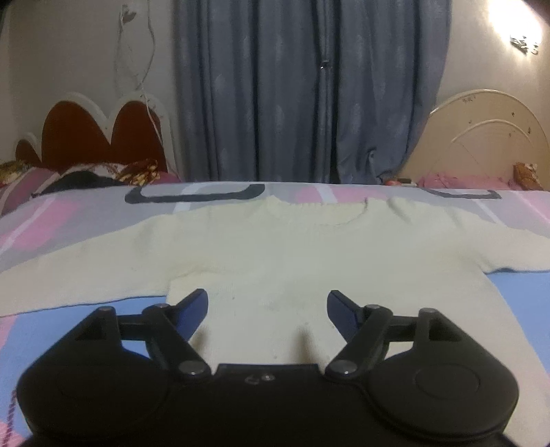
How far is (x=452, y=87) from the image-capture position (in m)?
0.960

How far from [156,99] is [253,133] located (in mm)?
539

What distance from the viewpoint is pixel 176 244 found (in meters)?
0.287

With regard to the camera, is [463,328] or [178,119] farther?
[178,119]

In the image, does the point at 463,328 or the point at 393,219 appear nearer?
the point at 463,328

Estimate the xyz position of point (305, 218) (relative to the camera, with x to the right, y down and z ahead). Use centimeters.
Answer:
(4.8, -1.9, 33.1)

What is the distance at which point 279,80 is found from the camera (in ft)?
3.338

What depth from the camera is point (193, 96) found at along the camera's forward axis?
1.029 m

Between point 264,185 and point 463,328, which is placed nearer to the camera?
point 463,328

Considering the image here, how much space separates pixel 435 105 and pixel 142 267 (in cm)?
146.6

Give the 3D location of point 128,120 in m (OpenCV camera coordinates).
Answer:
(-0.715, -0.576, 1.077)

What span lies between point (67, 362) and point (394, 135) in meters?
1.316

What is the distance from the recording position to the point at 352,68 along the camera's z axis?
37.12 inches

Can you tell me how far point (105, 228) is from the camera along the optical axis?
0.318 m

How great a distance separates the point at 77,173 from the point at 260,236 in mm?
932

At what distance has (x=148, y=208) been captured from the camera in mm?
365

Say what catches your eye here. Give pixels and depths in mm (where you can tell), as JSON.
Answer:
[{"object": "pale cream long-sleeved sweater", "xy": [275, 248], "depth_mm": 281}, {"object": "red headboard", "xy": [100, 137], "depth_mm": 1094}, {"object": "cream headboard", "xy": [488, 137]}]

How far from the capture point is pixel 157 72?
102.1 cm
